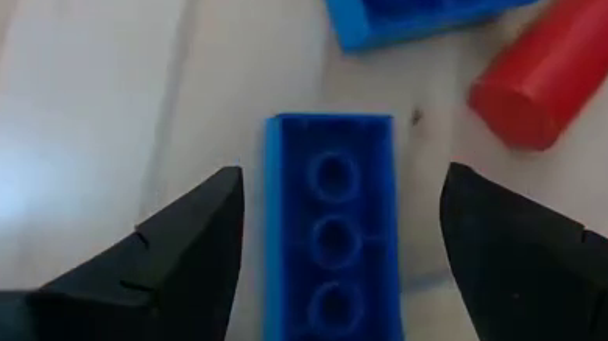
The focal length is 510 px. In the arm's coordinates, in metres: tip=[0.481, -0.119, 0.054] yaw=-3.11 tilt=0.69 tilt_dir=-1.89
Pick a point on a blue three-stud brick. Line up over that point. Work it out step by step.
Blue three-stud brick: pixel (329, 240)
Spot straight below the gripper: (317, 199)
Error right in the image ≈ 0.004 m
Error up in the image ≈ -0.010 m
Image right, in the arm's axes = (cos(yaw), sin(yaw)) = (cos(-3.11), sin(-3.11)) = (-1.000, -0.032)
Image up, in the arm's axes = (-sin(yaw), cos(yaw)) = (0.032, -1.000)
Move = error right * image right + error up * image up = 0.004 * (-1.000, -0.032) + (-0.010) * (0.032, -1.000) = (-0.004, 0.010) m
New position = tip + move = (0.481, -0.119) + (-0.004, 0.010) = (0.477, -0.109) m
Distance to move = sqrt((-0.004)^2 + 0.010^2) = 0.011 m
Already lined up (within 0.02 m)? 0.011 < 0.02, so yes
